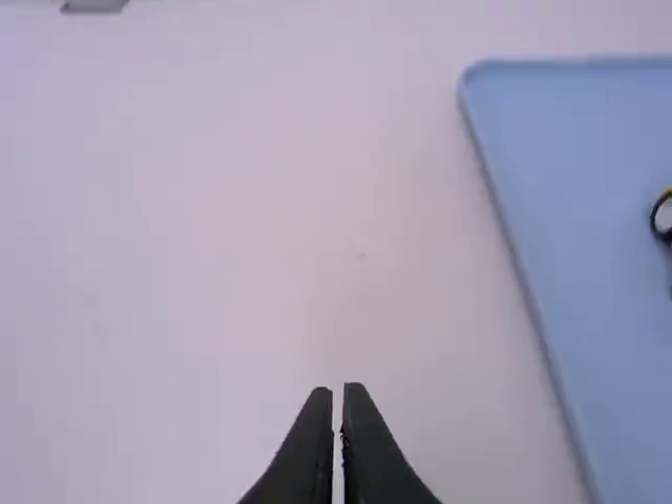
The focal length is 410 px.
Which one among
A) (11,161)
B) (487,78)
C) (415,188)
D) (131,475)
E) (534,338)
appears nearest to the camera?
(131,475)

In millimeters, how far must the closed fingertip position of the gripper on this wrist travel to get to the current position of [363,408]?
19

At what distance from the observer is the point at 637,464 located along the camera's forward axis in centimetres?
16.9

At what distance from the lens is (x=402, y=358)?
0.204 m

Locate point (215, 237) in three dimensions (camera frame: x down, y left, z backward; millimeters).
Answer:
(-12, 74, -249)

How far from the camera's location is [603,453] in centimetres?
17.4

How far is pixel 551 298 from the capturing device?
21.7 cm

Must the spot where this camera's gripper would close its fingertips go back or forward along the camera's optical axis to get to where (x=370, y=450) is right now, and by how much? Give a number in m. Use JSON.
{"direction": "back", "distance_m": 0.032}

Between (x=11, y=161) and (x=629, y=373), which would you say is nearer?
(x=629, y=373)

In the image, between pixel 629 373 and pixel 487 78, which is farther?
pixel 487 78

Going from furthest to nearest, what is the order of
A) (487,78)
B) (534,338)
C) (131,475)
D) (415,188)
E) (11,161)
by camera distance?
(487,78) → (11,161) → (415,188) → (534,338) → (131,475)

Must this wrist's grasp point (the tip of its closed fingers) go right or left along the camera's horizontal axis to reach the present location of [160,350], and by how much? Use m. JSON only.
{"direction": "left", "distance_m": 0.091}

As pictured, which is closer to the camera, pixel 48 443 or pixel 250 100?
pixel 48 443

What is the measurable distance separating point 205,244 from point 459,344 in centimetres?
15.5

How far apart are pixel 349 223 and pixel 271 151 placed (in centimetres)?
8.6

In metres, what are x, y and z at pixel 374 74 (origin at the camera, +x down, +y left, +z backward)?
(-0.156, -0.032, -0.350)

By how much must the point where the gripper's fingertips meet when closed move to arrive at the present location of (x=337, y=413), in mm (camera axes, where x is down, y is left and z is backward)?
(37, 1, -95)

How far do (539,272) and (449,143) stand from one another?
0.119 m

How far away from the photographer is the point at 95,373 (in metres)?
0.202

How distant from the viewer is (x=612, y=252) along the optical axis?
0.764ft

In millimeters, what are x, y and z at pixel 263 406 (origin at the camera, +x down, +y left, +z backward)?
(70, 35, -192)

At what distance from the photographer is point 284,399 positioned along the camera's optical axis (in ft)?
0.635

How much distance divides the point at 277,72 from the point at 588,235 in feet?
0.888

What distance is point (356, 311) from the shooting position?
0.220 m

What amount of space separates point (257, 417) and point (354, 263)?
0.320 feet

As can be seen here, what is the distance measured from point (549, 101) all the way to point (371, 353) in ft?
0.824

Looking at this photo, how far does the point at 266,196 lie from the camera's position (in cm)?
26.9
